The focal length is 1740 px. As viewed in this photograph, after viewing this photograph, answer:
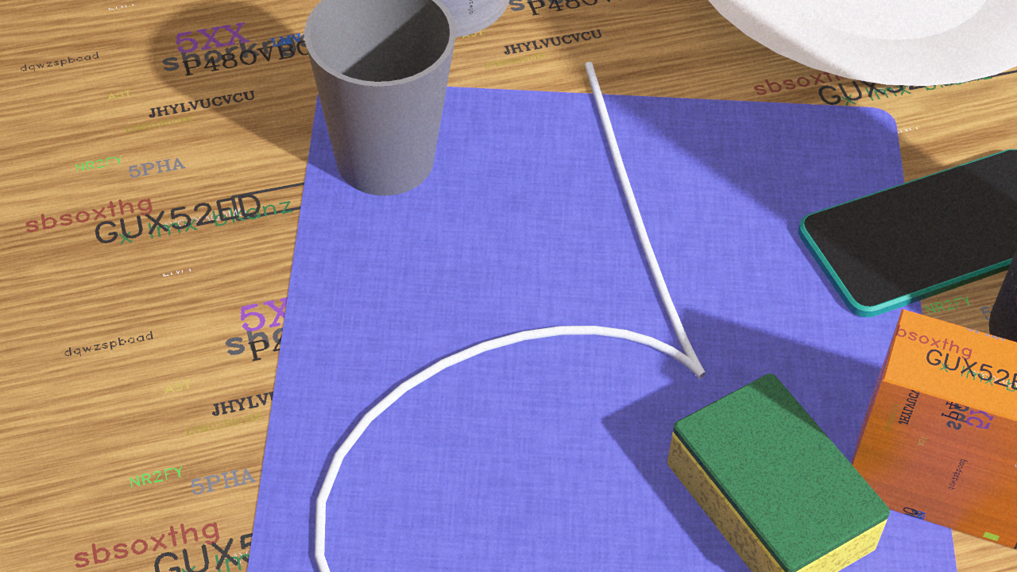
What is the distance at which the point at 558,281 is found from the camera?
885 mm

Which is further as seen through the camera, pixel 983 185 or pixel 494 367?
pixel 983 185

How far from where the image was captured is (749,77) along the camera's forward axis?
98.0cm

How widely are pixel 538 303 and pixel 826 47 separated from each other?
0.791ft

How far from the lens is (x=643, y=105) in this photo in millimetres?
963

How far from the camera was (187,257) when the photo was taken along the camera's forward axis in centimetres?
88.8

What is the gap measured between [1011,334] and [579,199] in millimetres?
230

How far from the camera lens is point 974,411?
73.2 cm

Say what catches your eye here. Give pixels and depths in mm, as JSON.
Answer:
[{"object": "cup", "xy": [381, 114], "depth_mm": 856}]

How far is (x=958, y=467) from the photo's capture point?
2.509 feet

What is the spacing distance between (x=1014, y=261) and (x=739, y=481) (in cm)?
18.3

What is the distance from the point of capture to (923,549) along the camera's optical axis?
2.609ft

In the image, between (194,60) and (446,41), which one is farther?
(194,60)

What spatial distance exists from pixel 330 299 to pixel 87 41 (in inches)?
9.18

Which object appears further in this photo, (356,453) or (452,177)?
(452,177)

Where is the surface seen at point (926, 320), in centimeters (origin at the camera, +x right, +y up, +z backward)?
(18.2, -1.5, -75.7)

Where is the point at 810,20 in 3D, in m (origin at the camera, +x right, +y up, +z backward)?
(0.174, 0.153, -1.002)

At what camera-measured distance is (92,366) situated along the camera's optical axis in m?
0.845
